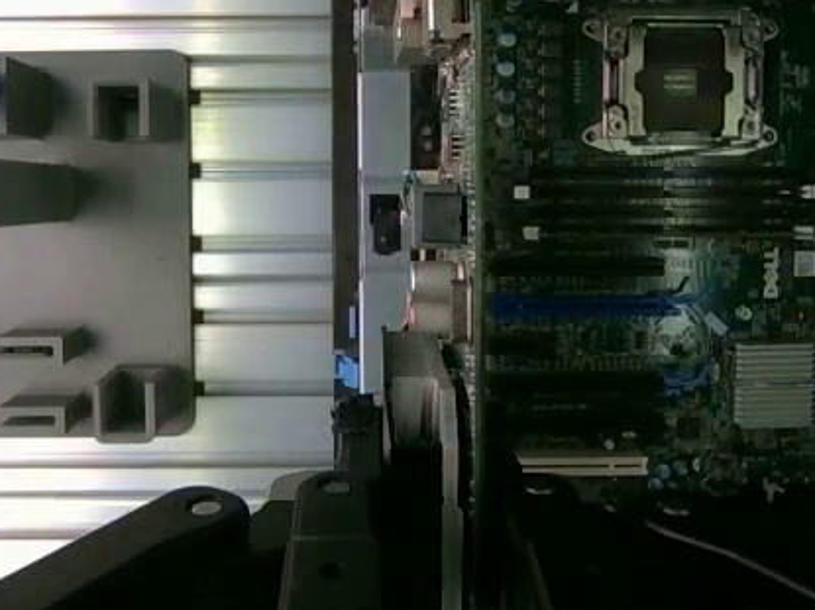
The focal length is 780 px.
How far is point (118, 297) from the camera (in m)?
0.414
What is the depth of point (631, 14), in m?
0.395
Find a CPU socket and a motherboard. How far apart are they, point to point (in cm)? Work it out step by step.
CPU socket: pixel (684, 69), depth ≈ 39.5 cm
Motherboard: pixel (698, 144), depth ≈ 39.7 cm
Gap across the image ≈ 3.9 cm
Depth gap = 39.7 - 39.5 = 0.2 cm
Straight-line distance = sqrt(gap across the image^2 + depth gap^2) = sqrt(3.9^2 + 0.2^2) = 3.9 cm
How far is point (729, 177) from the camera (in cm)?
39.8
